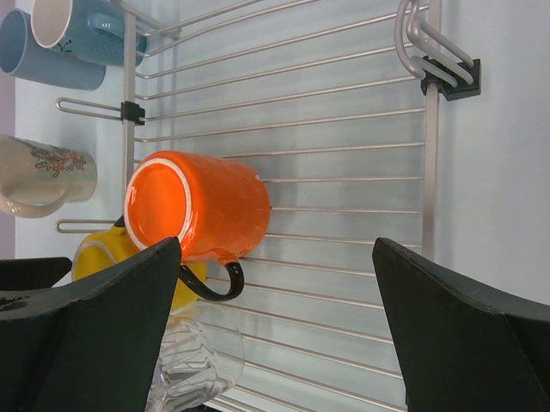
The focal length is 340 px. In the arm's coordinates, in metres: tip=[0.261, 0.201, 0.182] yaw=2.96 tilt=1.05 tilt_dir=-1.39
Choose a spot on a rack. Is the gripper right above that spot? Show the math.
Rack: pixel (337, 133)
Where the gripper would land: (378, 237)
Gap right in the image ≈ -0.034 m
Gap up in the image ≈ 0.094 m
Image right, in the arm's axes = (cos(yaw), sin(yaw)) = (cos(2.96), sin(2.96)) = (-0.984, 0.181)
Image up, in the arm's axes = (-sin(yaw), cos(yaw)) = (-0.181, -0.984)
Move = gap right × image right + gap up × image up = -0.034 × (-0.984, 0.181) + 0.094 × (-0.181, -0.984) = (0.016, -0.099) m
Goal = tip + move = (0.261, 0.201) + (0.016, -0.099) = (0.277, 0.102) m
Length of the move = √(0.016² + (-0.099)²) = 0.100 m
Lined up (within 0.02 m)? 0.100 ≥ 0.02, so no
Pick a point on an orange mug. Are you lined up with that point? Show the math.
Orange mug: pixel (207, 201)
Where the gripper would land: (378, 237)
Gap right in the image ≈ -0.080 m
Gap up in the image ≈ 0.027 m
Image right, in the arm's axes = (cos(yaw), sin(yaw)) = (cos(2.96), sin(2.96)) = (-0.984, 0.181)
Image up, in the arm's axes = (-sin(yaw), cos(yaw)) = (-0.181, -0.984)
Move = gap right × image right + gap up × image up = -0.080 × (-0.984, 0.181) + 0.027 × (-0.181, -0.984) = (0.074, -0.041) m
Goal = tip + move = (0.261, 0.201) + (0.074, -0.041) = (0.335, 0.160) m
Length of the move = √(0.074² + (-0.041)²) = 0.085 m
Lined up (within 0.02 m)? 0.085 ≥ 0.02, so no
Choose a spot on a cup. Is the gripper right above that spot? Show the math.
Cup: pixel (23, 60)
Where the gripper would land: (378, 237)
Gap right in the image ≈ -0.369 m
Gap up in the image ≈ 0.205 m
Image right, in the arm's axes = (cos(yaw), sin(yaw)) = (cos(2.96), sin(2.96)) = (-0.984, 0.181)
Image up, in the arm's axes = (-sin(yaw), cos(yaw)) = (-0.181, -0.984)
Move = gap right × image right + gap up × image up = -0.369 × (-0.984, 0.181) + 0.205 × (-0.181, -0.984) = (0.326, -0.269) m
Goal = tip + move = (0.261, 0.201) + (0.326, -0.269) = (0.587, -0.068) m
Length of the move = √(0.326² + (-0.269)²) = 0.423 m
Lined up (within 0.02 m)? 0.423 ≥ 0.02, so no
